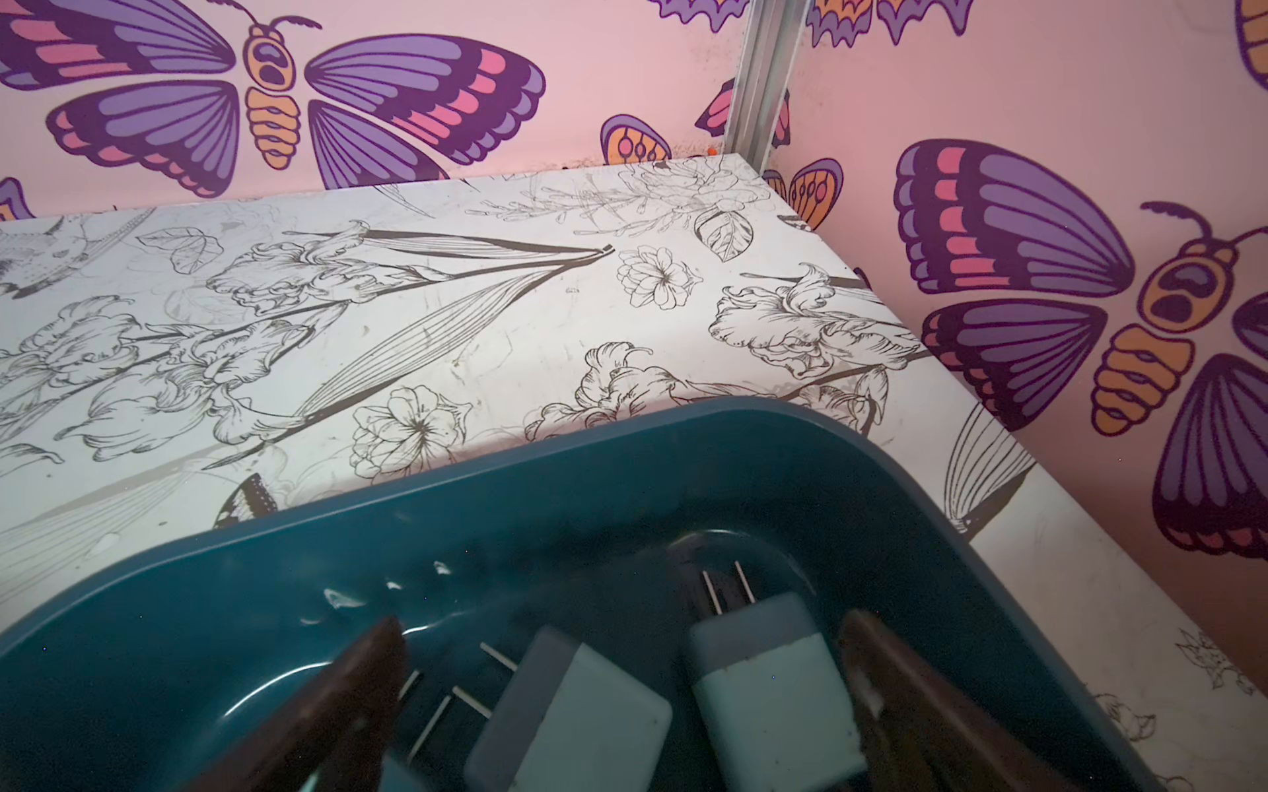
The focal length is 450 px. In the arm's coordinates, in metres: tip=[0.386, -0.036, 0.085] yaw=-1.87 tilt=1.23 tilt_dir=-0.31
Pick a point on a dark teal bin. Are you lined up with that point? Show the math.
Dark teal bin: pixel (552, 532)
Where the gripper would land if lowered vertically: (621, 698)
Error right in the image ≈ -0.026 m
Error up in the image ≈ 0.046 m
Image right, in the arm's axes = (cos(yaw), sin(yaw)) = (cos(-1.87), sin(-1.87)) = (-0.295, -0.956)
Image up, in the arm's axes = (-sin(yaw), cos(yaw)) = (0.956, -0.295)
Move = error right × image right + error up × image up = -0.026 × (-0.295, -0.956) + 0.046 × (0.956, -0.295) = (0.052, 0.011) m
New position = tip + move = (0.386, -0.036) + (0.052, 0.011) = (0.438, -0.025) m
Distance to move = √(0.052² + 0.011²) = 0.053 m
Lined up (within 0.02 m)? 0.053 ≥ 0.02, so no
